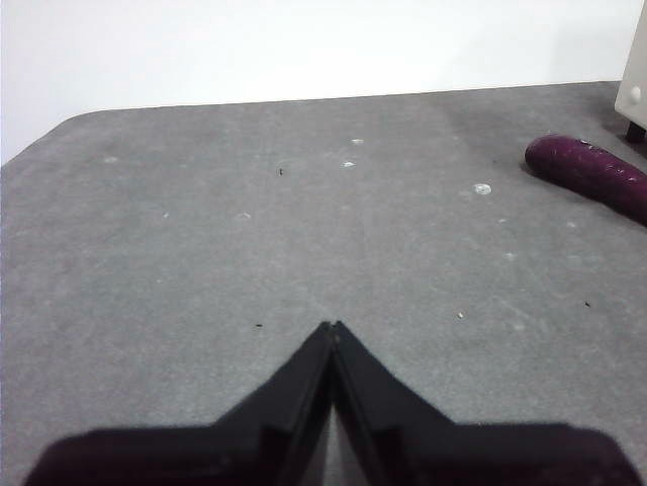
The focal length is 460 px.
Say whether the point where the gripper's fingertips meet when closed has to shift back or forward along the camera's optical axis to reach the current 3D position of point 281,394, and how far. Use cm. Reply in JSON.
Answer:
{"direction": "back", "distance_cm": 3.4}

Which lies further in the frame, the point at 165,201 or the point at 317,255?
the point at 165,201

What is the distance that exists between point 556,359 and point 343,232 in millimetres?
190

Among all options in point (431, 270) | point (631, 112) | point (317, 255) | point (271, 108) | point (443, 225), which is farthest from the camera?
point (271, 108)

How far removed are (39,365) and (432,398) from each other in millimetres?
234

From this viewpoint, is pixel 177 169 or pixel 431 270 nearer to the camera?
pixel 431 270

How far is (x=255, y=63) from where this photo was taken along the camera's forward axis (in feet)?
2.299

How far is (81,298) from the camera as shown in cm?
33.2

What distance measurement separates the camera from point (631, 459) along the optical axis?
215 millimetres

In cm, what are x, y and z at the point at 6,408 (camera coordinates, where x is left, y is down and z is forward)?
(18.0, 9.1, 25.4)

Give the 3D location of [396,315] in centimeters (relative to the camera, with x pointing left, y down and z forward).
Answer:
(-4.4, 4.8, 30.4)

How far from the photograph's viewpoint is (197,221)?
418 mm

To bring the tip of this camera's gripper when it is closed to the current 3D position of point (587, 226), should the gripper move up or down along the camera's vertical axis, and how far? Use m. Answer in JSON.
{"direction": "up", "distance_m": 0.044}

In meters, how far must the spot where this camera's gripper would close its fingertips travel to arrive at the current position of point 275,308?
0.196

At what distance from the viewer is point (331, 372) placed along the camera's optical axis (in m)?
0.110

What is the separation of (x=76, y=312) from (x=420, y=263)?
0.815 feet

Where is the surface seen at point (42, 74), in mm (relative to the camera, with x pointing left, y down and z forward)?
(432, -254, 690)

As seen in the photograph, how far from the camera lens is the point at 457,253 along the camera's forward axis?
0.360 meters

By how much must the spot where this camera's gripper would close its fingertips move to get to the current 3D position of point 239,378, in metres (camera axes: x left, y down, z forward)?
(0.054, 0.048, 0.143)

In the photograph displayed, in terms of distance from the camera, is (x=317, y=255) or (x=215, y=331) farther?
(x=317, y=255)

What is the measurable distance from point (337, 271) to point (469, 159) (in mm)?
245

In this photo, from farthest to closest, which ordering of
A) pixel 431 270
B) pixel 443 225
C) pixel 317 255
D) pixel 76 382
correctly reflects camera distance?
pixel 443 225, pixel 317 255, pixel 431 270, pixel 76 382

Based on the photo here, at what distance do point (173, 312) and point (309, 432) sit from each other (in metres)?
0.250

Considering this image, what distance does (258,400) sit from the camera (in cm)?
8.7

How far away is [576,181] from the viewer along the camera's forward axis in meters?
0.423

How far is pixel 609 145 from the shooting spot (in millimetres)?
519
